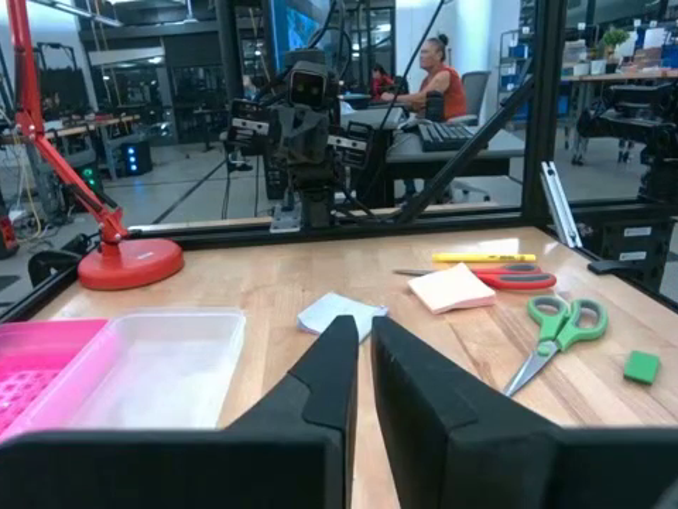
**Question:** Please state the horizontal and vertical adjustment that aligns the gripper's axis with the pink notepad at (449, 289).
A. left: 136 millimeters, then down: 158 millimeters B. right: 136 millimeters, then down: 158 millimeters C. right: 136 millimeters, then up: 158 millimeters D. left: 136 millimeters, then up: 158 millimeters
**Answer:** B

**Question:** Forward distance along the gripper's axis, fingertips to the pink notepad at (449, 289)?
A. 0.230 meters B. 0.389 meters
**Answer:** B

